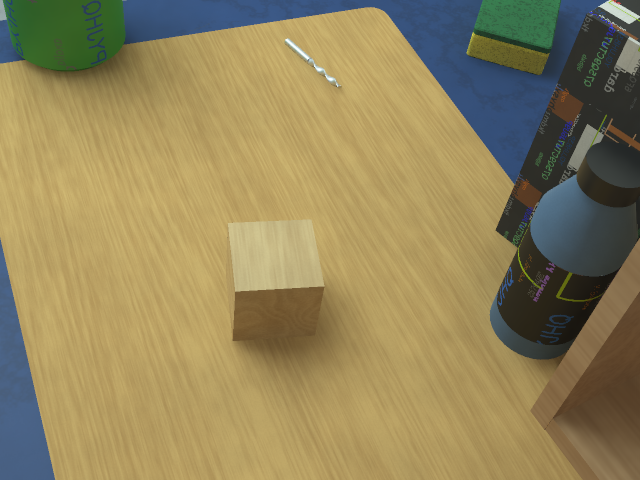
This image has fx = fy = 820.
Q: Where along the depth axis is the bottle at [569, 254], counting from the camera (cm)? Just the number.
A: 39.0
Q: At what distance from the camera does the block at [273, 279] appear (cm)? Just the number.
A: 41.3
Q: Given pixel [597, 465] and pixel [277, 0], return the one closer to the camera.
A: pixel [597, 465]
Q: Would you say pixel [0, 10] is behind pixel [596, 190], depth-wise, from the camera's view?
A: yes
